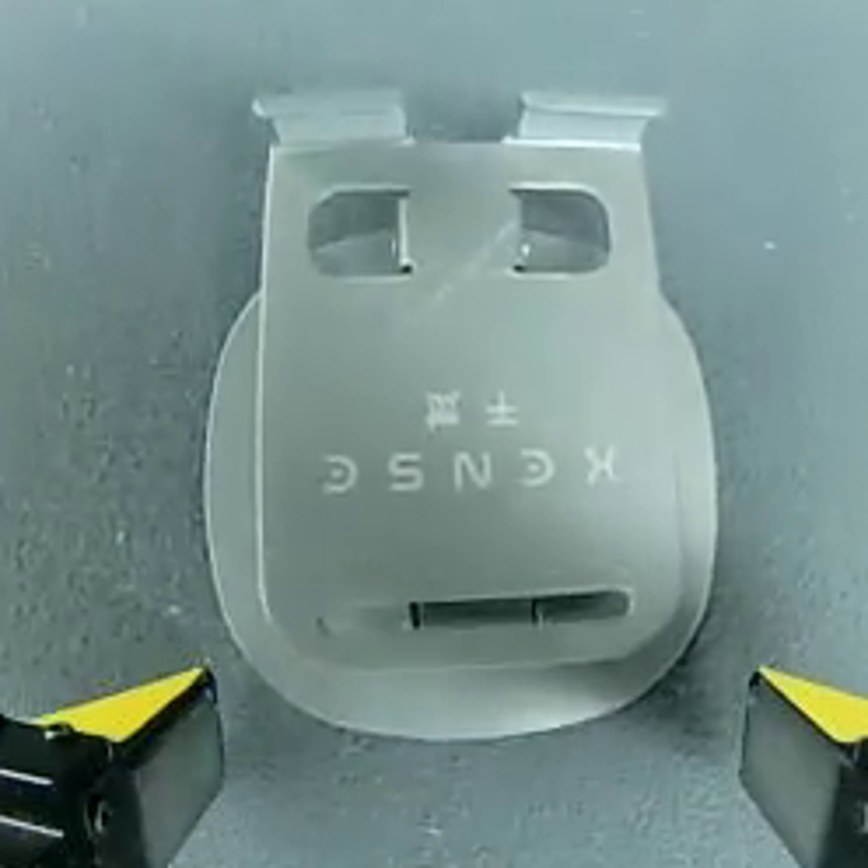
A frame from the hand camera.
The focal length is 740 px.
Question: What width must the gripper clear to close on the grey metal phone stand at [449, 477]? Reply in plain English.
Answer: The width of the grey metal phone stand at [449, 477] is 86 millimeters.

